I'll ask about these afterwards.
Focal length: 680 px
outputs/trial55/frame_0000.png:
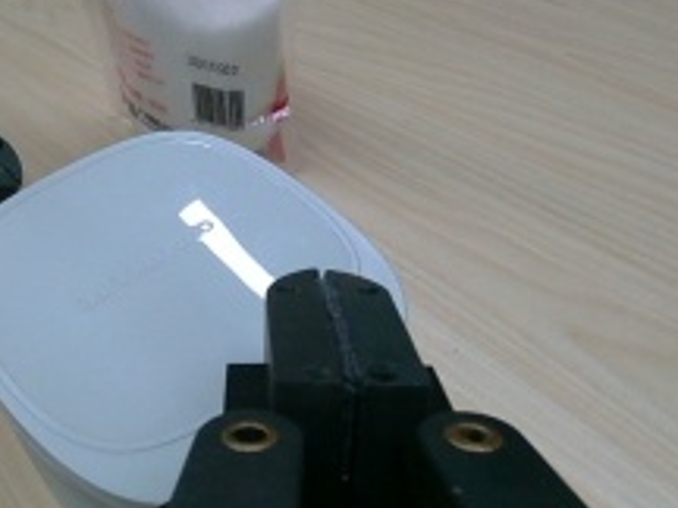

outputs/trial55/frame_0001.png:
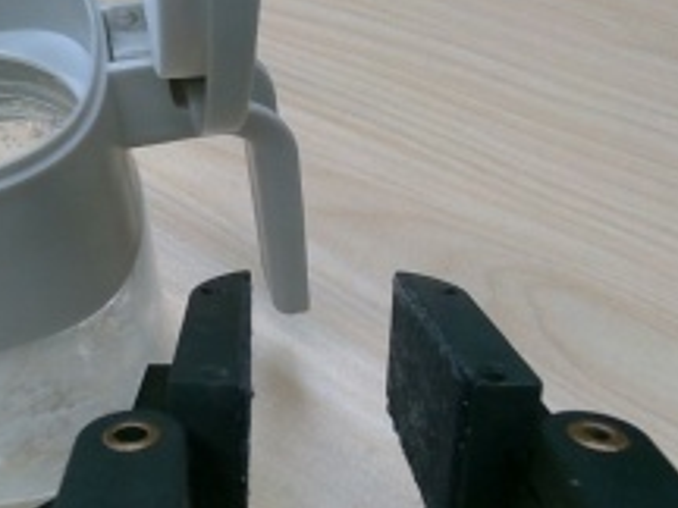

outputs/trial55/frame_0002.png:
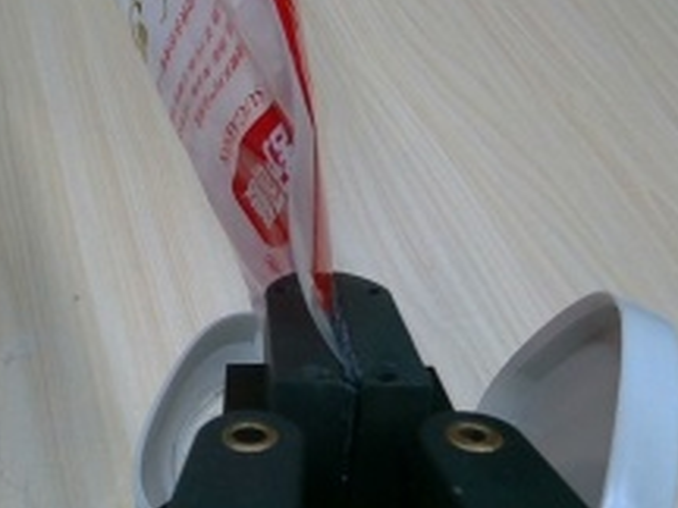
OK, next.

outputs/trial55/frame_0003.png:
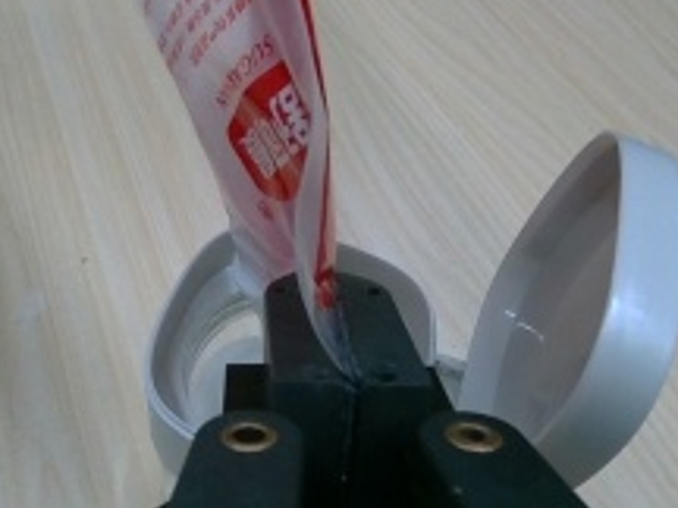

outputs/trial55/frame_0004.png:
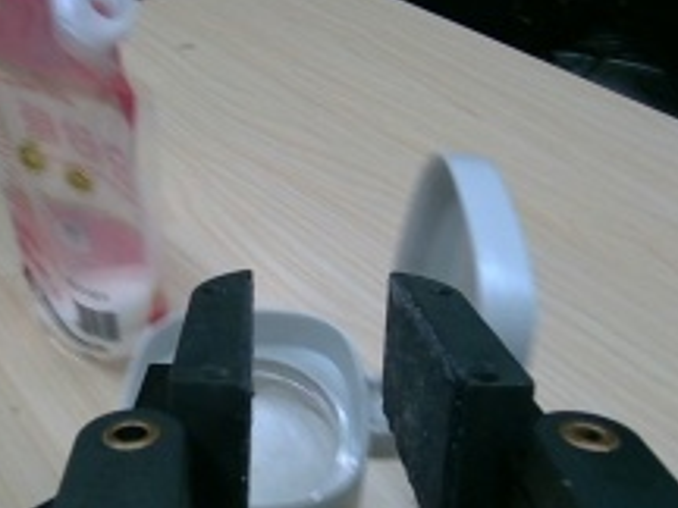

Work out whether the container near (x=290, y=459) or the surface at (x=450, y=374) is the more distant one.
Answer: container near (x=290, y=459)
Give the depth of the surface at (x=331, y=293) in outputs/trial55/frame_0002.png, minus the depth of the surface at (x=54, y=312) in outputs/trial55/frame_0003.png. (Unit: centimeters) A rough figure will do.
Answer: -18
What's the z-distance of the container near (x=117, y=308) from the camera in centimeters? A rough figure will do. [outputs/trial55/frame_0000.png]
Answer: 11
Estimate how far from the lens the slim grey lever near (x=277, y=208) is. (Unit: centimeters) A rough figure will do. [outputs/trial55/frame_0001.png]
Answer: 15
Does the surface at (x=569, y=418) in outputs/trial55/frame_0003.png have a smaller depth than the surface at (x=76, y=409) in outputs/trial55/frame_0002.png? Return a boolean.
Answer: True
